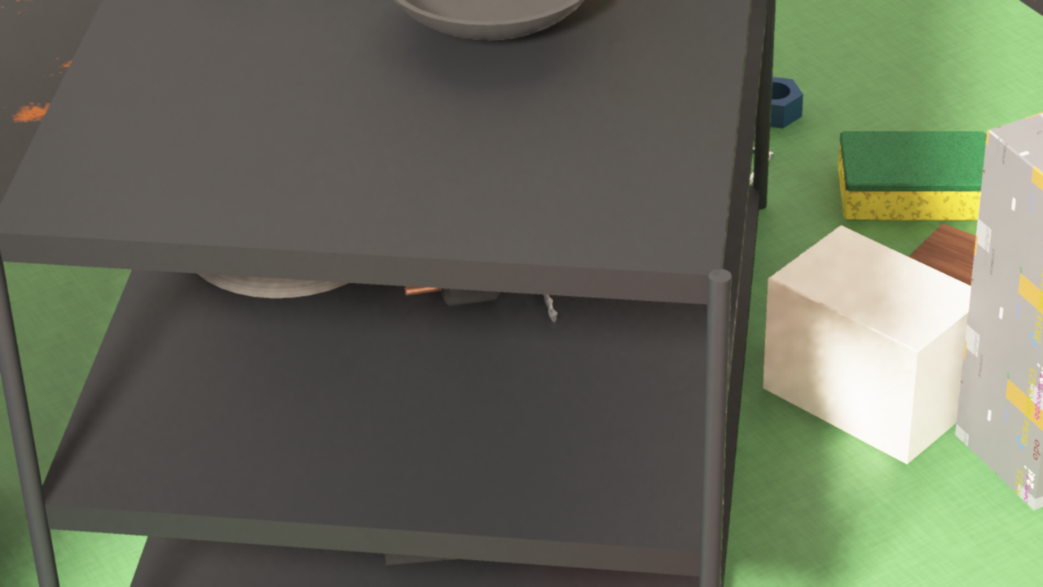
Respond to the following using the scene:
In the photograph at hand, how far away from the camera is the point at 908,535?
1.32 metres

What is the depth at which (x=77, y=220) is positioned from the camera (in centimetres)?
103.4

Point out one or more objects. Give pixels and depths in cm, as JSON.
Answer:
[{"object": "box", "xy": [868, 342], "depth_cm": 134.2}]

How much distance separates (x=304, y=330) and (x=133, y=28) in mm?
164

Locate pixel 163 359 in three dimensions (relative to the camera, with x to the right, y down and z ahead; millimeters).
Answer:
(-165, 31, 1194)

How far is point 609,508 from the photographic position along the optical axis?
110.6cm

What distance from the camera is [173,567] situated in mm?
1293

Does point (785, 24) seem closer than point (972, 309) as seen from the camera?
No

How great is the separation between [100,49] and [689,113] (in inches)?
10.35

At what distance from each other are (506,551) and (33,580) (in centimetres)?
32.1

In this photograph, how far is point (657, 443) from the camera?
1140mm

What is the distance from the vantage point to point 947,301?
4.437 ft

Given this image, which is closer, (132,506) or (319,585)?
(132,506)

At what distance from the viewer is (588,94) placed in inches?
43.33

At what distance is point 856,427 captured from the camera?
1.38 m

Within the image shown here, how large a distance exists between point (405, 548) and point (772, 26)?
0.50 meters

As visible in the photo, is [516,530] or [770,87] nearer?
[516,530]

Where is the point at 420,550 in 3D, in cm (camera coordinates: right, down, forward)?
(-4.3, 11.0, 110.4)
